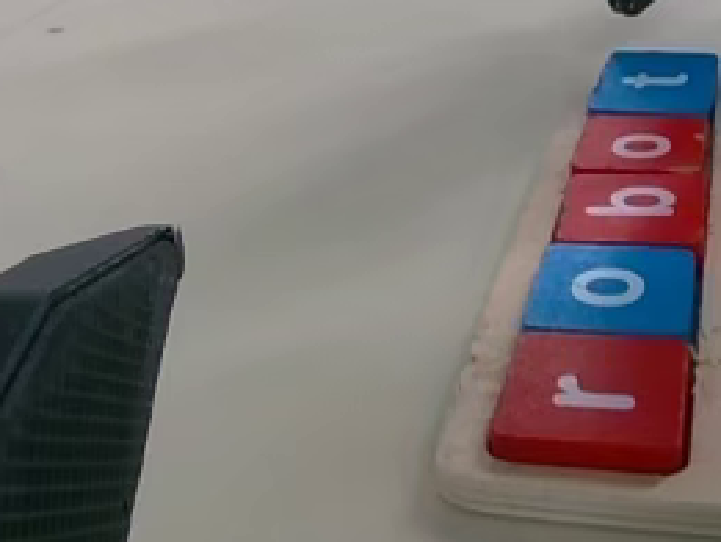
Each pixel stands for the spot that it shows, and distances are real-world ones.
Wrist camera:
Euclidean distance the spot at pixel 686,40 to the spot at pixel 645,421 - 194 mm
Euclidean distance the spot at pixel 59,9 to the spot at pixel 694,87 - 286 mm
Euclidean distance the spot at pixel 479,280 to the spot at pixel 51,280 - 163 mm
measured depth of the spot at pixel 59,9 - 460 mm
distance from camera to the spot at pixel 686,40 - 330 mm
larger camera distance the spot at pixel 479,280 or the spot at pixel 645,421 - the spot at pixel 479,280
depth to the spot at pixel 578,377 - 184 mm
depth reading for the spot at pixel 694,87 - 278 mm
